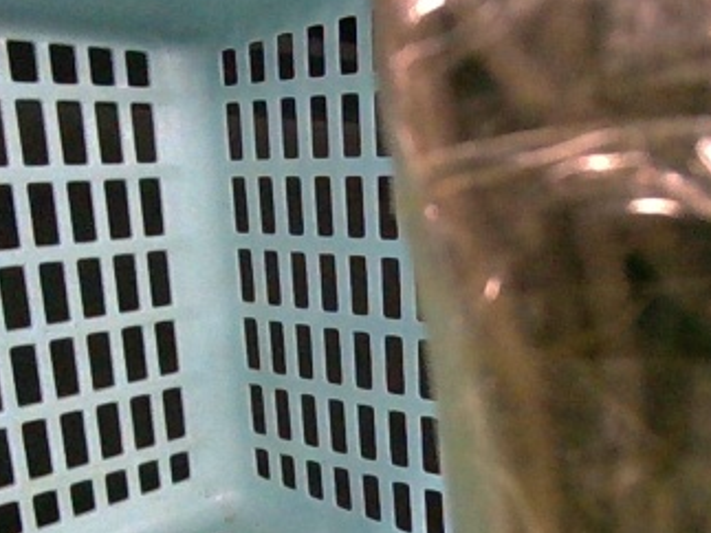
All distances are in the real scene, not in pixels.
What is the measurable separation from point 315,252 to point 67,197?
85 mm

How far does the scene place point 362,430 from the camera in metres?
0.312

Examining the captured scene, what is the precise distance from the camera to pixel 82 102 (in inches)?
12.43

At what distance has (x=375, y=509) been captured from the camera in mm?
312

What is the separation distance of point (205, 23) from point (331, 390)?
5.15 inches

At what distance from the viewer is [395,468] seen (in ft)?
0.996

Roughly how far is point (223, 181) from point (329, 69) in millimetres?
69

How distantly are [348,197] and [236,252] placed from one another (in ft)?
0.218

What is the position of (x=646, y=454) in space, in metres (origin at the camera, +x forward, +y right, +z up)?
(0.086, 0.030, -0.019)

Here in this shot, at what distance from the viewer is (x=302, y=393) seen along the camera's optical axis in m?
0.332

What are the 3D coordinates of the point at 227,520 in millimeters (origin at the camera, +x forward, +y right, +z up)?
(355, -51, -103)

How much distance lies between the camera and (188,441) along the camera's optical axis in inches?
13.95

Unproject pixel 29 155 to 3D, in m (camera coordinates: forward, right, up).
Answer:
(0.307, -0.104, 0.035)

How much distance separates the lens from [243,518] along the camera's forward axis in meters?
0.353

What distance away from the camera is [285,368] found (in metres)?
0.338

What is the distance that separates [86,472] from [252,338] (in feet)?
0.256

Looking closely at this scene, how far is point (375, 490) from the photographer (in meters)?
0.312

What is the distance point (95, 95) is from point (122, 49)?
1.8 centimetres
